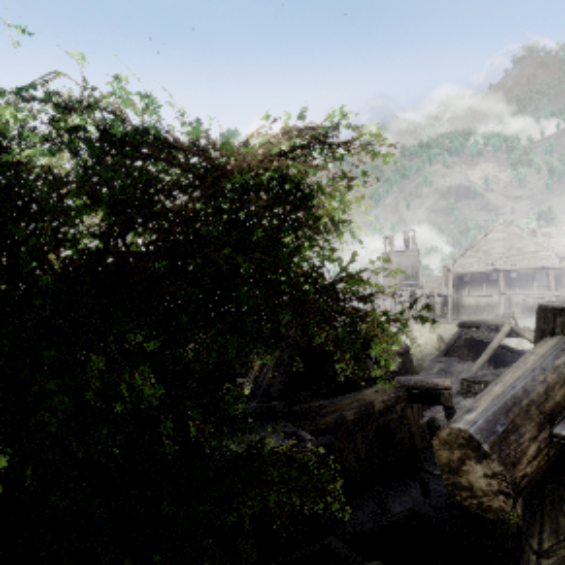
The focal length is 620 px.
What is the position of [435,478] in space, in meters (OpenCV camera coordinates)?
(4.91, 6.27, 18.64)

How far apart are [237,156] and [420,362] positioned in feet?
160

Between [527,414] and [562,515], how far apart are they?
32.3 inches

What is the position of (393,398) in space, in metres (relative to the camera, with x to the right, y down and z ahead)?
(3.68, 3.86, 19.62)

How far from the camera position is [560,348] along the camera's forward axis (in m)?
3.17

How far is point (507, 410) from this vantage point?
2.94 meters

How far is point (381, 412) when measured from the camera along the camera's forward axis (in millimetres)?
19514

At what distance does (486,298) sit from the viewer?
55.1 m

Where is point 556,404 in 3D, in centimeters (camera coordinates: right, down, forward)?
(140, 63, 296)

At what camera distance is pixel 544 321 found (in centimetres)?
335

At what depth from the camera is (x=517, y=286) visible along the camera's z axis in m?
52.0

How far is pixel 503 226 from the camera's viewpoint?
54780mm

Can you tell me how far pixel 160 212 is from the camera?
5483mm

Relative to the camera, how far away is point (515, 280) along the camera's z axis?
5409cm
